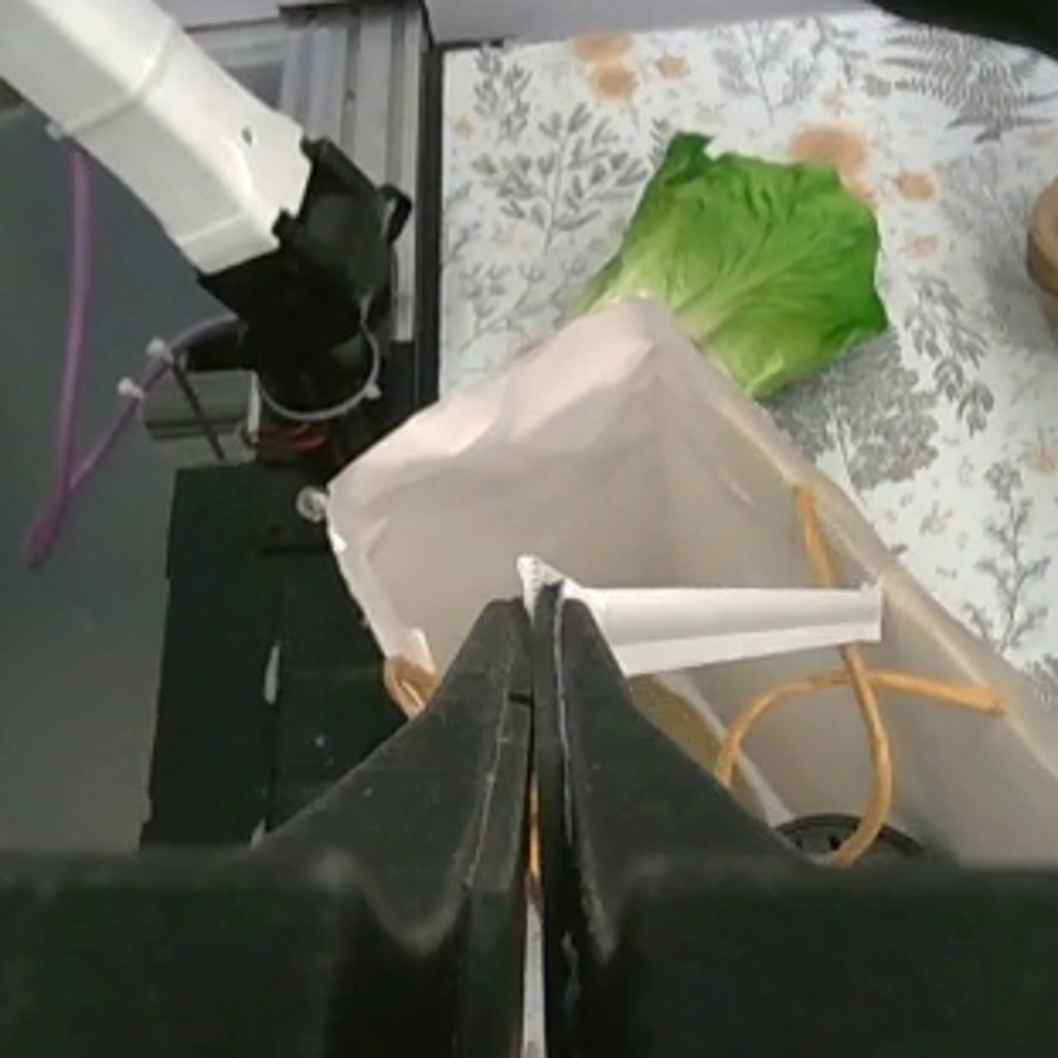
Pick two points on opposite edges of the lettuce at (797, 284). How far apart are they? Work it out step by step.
Physical size ~ 13.6 cm
Edge pixels: (636, 211), (887, 325)
Size in pixels = sqrt((887 - 636)**2 + (325 - 211)**2) = 276 px
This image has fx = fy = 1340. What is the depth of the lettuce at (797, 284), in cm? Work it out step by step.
Distance = focal length * physical size / size in pixels = 1340 * 13.6 / 276 = 66.0 cm
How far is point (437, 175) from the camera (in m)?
0.80
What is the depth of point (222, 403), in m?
0.72
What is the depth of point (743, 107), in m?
0.80
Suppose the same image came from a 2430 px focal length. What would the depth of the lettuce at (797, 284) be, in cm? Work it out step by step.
Distance = focal length * physical size / size in pixels = 2430 * 13.6 / 276 = 119.7 cm
